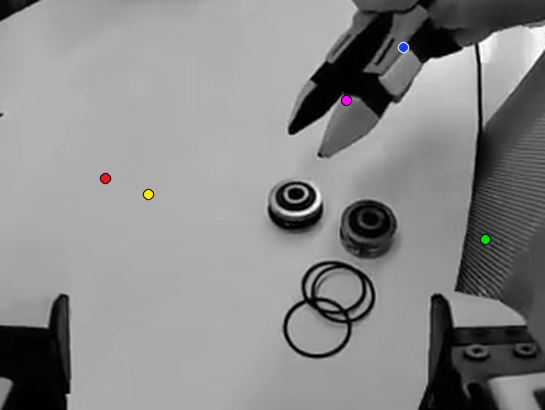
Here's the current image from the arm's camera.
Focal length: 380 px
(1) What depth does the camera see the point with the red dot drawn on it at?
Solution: About 34.7 centimetres.
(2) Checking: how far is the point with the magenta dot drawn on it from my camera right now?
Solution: About 27.1 centimetres.
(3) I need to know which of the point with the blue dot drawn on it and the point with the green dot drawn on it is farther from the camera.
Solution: The point with the green dot drawn on it.
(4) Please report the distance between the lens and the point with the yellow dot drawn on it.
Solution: About 33.2 centimetres.
